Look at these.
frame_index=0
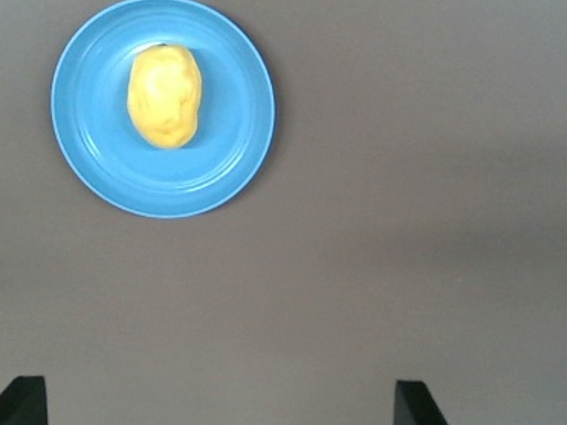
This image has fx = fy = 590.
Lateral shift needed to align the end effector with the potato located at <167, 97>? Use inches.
I'd say 2.7 inches left.

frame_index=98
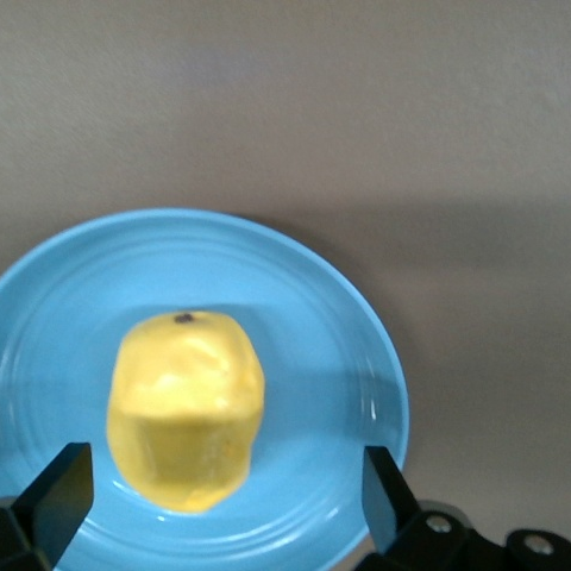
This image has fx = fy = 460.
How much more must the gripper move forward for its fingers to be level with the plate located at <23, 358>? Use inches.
It's 1.9 inches.

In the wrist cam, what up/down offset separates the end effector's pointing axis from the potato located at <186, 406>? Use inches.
Around 0.6 inches up, I think.

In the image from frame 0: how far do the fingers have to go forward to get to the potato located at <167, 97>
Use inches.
Roughly 13.6 inches ahead of the tips.

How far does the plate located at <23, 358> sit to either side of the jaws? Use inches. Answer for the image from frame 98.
Probably 3.8 inches left.

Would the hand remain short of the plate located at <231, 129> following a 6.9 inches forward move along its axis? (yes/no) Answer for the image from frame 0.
yes

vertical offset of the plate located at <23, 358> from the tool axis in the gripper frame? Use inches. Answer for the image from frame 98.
Nudge it 0.9 inches up.

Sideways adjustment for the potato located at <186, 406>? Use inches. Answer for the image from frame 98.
For the potato located at <186, 406>: 0.7 inches left.

